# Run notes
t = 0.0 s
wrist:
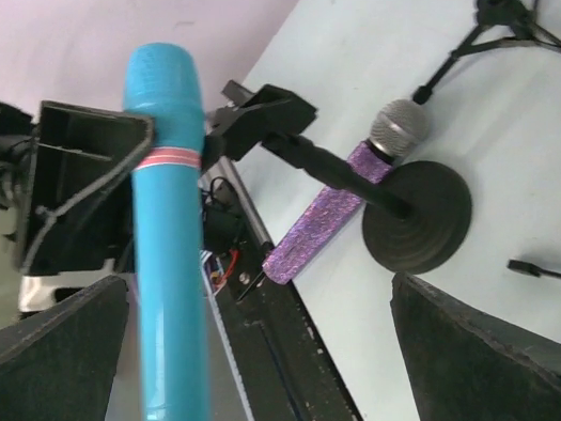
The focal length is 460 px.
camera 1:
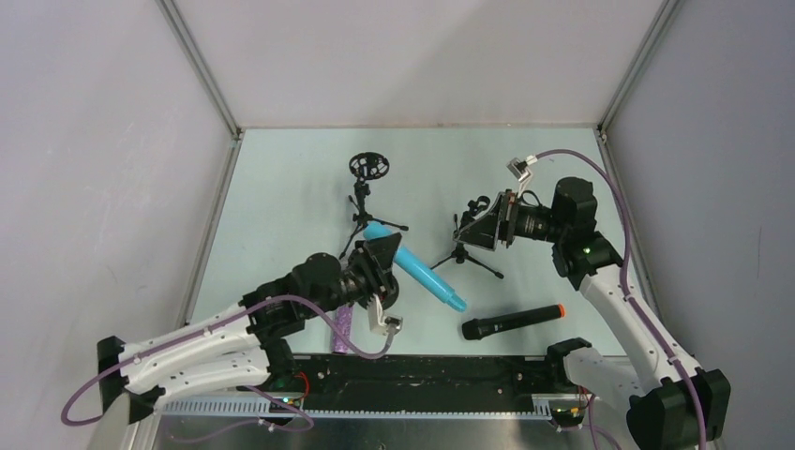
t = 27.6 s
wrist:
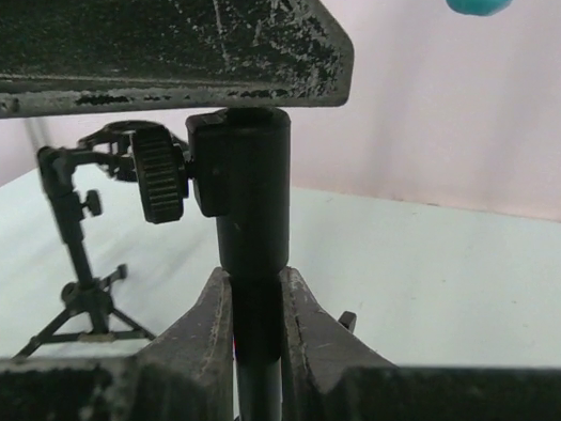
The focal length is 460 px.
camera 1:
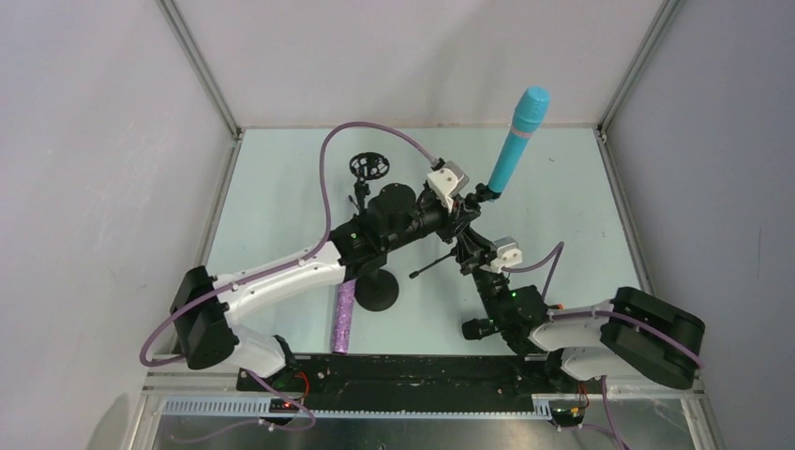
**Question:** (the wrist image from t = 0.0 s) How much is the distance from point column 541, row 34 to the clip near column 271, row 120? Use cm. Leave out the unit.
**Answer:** 27.2

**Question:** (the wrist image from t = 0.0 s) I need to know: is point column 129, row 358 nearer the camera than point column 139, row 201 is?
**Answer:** no

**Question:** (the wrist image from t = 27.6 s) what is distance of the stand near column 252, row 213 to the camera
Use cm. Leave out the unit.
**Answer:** 10.5

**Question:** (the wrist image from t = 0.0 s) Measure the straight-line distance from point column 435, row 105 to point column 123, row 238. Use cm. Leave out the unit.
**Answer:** 33.3

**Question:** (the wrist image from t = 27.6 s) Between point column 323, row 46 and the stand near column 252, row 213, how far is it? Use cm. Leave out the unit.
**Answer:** 3.9

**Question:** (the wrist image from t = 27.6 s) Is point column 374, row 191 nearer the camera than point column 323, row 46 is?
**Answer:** no

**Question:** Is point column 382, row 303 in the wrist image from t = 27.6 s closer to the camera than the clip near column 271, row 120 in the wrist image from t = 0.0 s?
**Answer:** no

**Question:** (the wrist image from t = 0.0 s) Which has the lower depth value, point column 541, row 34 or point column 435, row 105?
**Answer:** point column 541, row 34

